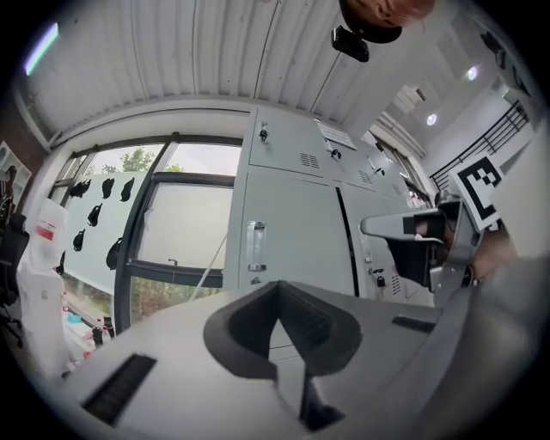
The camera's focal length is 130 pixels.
Prompt: How far is the surface at x=210, y=283 located from the surface at x=388, y=259?
Response: 0.996m

Prompt: Would you say the surface at x=388, y=259 is behind the surface at x=210, y=283, depth-wise, from the camera's view? (yes/no)
Response: no

Prompt: Along the camera's depth axis, how much farther is the surface at x=260, y=236 than the surface at x=280, y=288?
Response: 0.186m

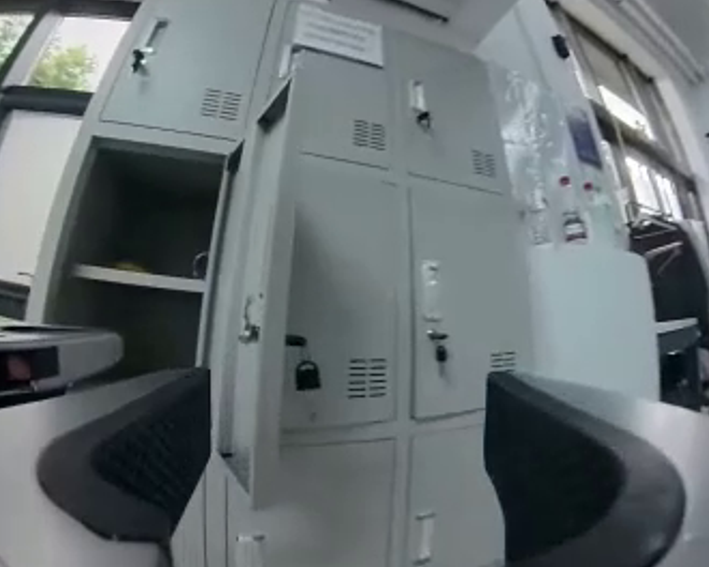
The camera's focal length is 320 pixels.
Prompt: How far is the surface at x=465, y=198 located from the surface at x=349, y=74?
Response: 0.370m

Prompt: Would you say the surface at x=108, y=37 is behind the surface at x=325, y=80, depth-wise, from the camera's view? (yes/no)
Response: yes

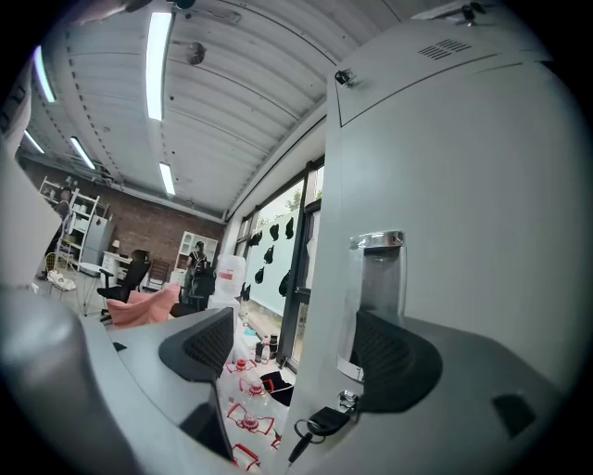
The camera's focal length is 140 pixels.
Prompt: How far is the surface at x=287, y=311 located from the surface at x=220, y=333?
Response: 1.234m

Prompt: Would you say the surface at x=287, y=311 is behind the surface at x=177, y=233, depth-wise, from the camera's view? (yes/no)
Response: no

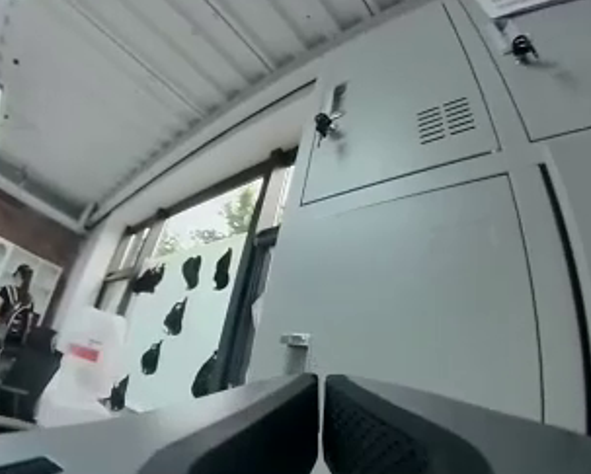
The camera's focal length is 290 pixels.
Prompt: How far is the surface at x=488, y=61 located from the surface at x=238, y=199?
Response: 1.906m

Prompt: Would you say the surface at x=289, y=118 is behind the surface at x=157, y=219, depth-wise, from the camera's view? (yes/no)
Response: no

